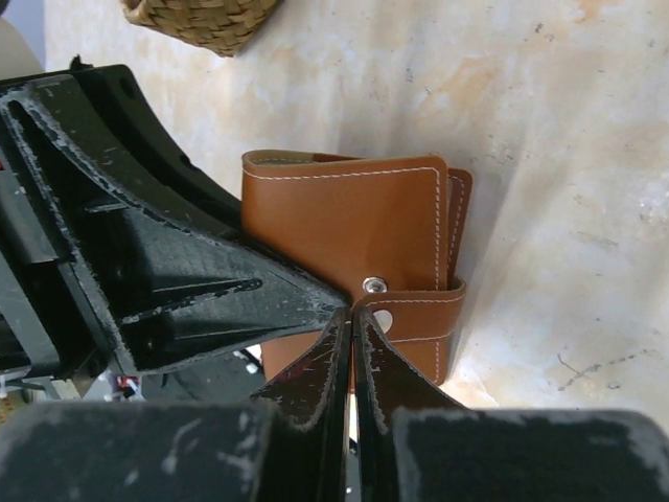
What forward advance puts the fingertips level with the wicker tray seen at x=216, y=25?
Roughly 6.1 inches.
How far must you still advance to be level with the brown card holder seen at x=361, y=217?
Around 1.0 inches forward.
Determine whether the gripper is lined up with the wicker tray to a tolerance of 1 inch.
no
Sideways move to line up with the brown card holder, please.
About 0.1 inches right.
